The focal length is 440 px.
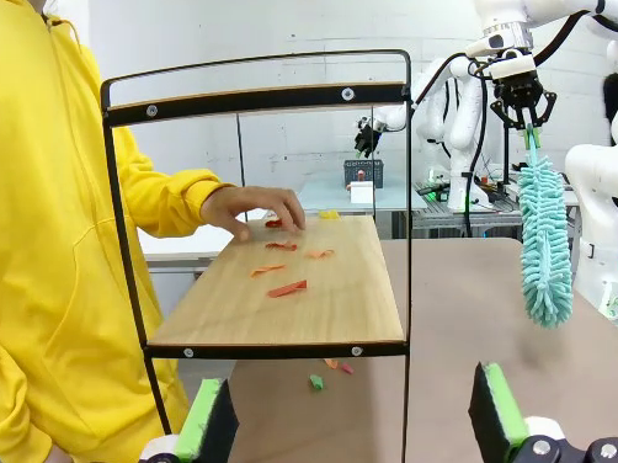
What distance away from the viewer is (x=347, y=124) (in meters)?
3.49

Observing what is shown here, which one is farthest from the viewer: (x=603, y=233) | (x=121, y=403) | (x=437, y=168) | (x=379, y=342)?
(x=437, y=168)

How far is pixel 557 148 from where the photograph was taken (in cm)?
334.2

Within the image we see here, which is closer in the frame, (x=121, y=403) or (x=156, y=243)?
(x=121, y=403)

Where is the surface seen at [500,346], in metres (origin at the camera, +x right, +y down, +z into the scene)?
(0.270, 0.159, 0.570)

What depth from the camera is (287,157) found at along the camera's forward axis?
11.705 ft

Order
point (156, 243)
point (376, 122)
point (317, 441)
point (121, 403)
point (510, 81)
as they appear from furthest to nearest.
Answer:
point (376, 122) → point (156, 243) → point (510, 81) → point (121, 403) → point (317, 441)

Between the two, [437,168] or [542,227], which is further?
[437,168]

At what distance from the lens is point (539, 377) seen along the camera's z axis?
0.49 m

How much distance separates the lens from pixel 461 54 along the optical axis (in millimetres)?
1789

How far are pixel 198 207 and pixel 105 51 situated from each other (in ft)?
5.41

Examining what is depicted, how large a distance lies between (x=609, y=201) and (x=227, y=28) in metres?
3.25

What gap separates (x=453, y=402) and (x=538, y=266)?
0.20 m

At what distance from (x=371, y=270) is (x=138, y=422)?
1.154 feet

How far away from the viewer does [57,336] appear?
420 mm

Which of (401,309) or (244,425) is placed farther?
(401,309)

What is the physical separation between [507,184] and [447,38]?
1659mm

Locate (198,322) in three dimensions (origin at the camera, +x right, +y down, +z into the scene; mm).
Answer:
(-92, 74, 357)

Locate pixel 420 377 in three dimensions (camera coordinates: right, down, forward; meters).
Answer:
(0.139, 0.181, 0.520)

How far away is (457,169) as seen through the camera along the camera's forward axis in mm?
1985

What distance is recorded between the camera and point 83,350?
1.469ft

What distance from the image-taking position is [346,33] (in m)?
3.33

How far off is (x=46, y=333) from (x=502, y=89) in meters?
0.76
